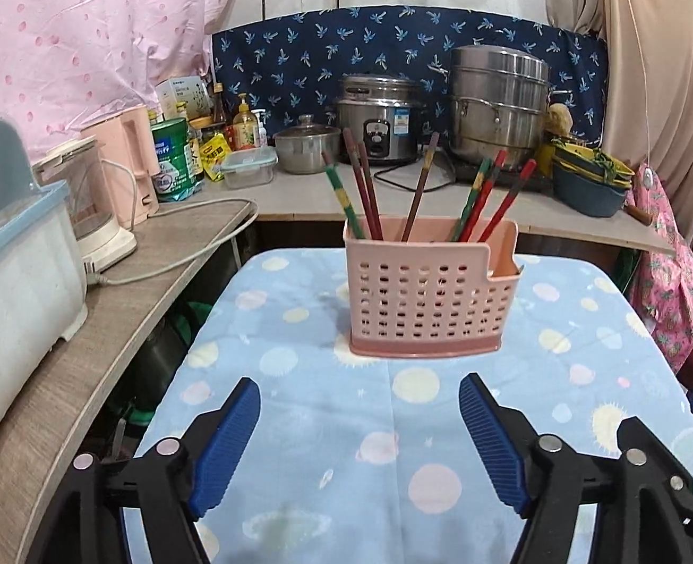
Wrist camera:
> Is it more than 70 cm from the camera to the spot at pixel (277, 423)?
Nope.
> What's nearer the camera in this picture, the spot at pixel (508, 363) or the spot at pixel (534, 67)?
The spot at pixel (508, 363).
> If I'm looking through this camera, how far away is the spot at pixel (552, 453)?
Approximately 6.0 cm.
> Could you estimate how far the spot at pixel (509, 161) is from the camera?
Approximately 72.0 cm.
